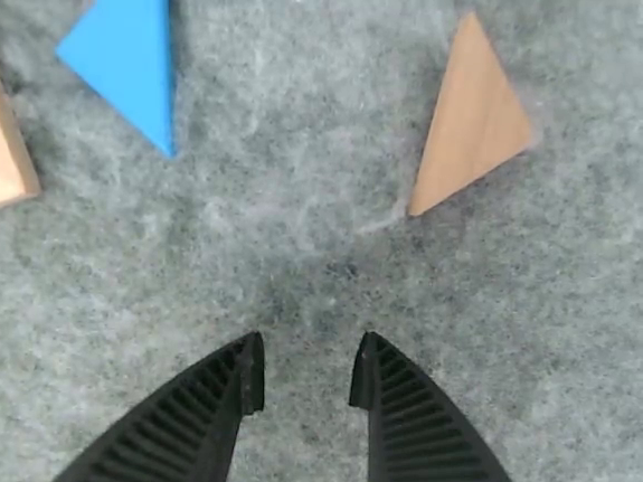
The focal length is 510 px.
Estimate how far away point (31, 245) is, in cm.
12.8
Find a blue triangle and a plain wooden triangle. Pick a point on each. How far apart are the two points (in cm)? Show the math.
Blue triangle: pixel (130, 57), depth ≈ 11.7 cm
Plain wooden triangle: pixel (472, 112), depth ≈ 12.2 cm
Difference across the image ≈ 8.1 cm
Depth difference = 12.2 − 11.7 = 0.5 cm
Straight-line distance = √(difference across the image² + depth difference²) = √(8.1² + 0.5²) = 8.1 cm
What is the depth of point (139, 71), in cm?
11.7
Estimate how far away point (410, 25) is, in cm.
12.7
